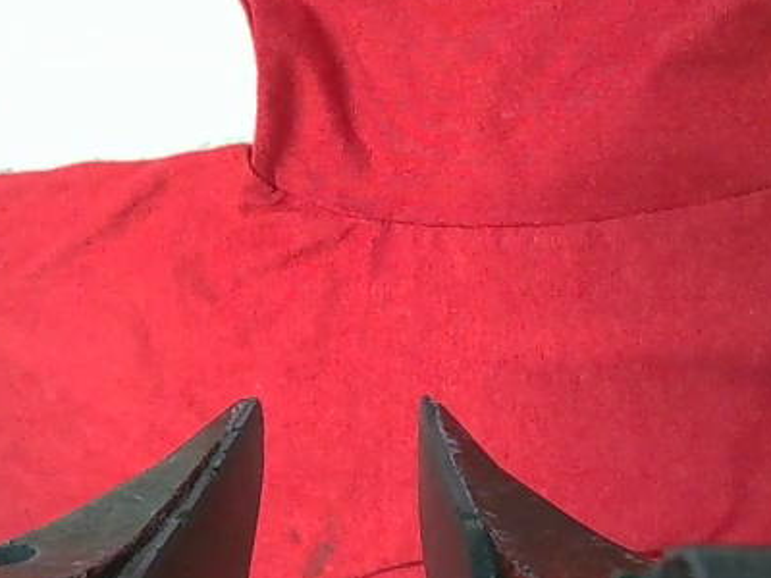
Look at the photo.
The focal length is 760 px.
Query: sideways move needed to align with the red cloth near 604,170 in m? Tell me briefly.
Result: Should be 0.077 meters right.
Query: Suppose you drive the end effector forward by 0.19 meters. Would you still come up short of the red cloth near 604,170?
Result: No
